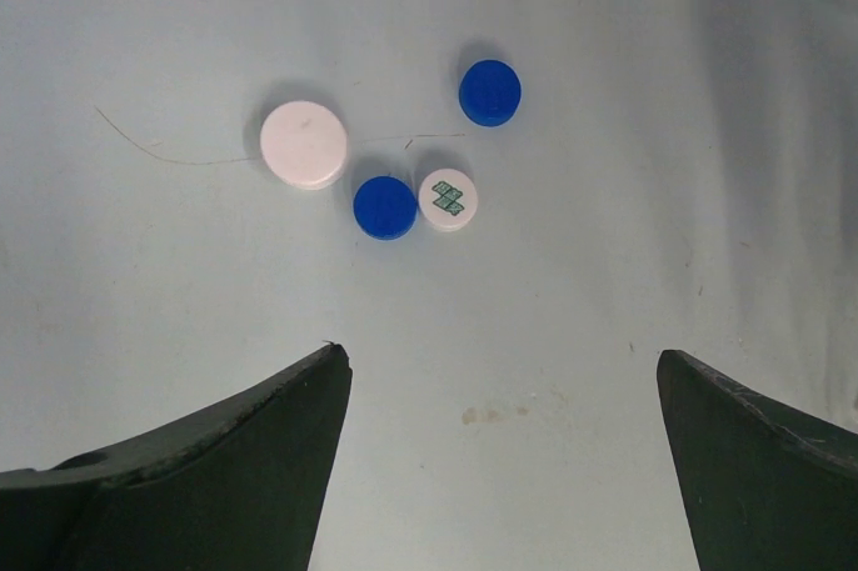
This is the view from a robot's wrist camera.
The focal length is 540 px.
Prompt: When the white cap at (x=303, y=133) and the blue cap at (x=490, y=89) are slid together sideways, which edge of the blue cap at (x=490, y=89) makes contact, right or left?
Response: left

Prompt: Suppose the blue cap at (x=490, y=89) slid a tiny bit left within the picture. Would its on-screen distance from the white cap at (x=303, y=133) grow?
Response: no

